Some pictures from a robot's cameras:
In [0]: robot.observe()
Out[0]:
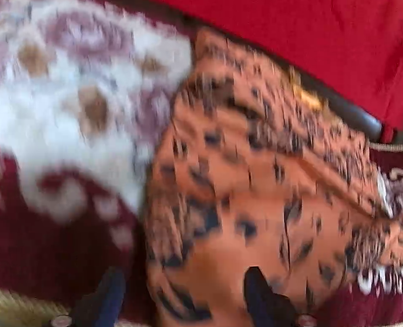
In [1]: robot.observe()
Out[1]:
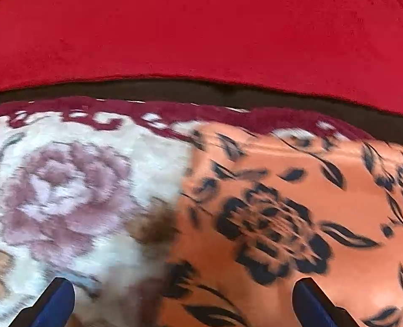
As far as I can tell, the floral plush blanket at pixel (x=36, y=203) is 20.8 centimeters from the camera.
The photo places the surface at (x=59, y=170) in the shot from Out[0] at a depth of 18.0 centimeters.
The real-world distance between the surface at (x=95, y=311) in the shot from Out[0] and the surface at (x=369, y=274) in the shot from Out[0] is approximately 43.0 centimeters.
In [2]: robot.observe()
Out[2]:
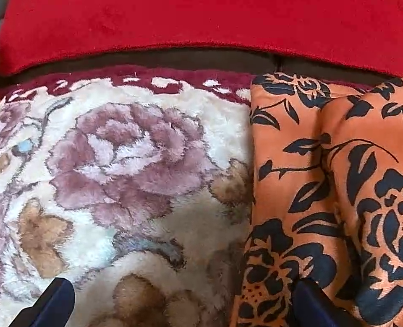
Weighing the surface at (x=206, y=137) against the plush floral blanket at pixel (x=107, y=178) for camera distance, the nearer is the plush floral blanket at pixel (x=107, y=178).
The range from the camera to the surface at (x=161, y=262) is 15.9 centimeters.
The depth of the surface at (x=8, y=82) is 42.0 centimeters.
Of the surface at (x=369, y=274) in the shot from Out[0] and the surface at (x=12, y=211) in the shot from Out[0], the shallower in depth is the surface at (x=12, y=211) in the shot from Out[0].
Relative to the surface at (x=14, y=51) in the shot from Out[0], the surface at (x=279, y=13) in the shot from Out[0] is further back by 25.8 centimeters.
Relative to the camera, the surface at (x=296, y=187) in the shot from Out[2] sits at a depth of 14.7 centimeters.
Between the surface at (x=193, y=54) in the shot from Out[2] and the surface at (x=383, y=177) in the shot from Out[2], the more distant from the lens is the surface at (x=193, y=54) in the shot from Out[2].
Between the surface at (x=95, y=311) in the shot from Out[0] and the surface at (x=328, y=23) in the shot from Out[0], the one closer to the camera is the surface at (x=95, y=311) in the shot from Out[0].
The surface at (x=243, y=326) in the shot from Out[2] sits 10.1 centimeters from the camera.
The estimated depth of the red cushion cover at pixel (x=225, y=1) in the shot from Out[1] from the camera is 30.9 centimeters.
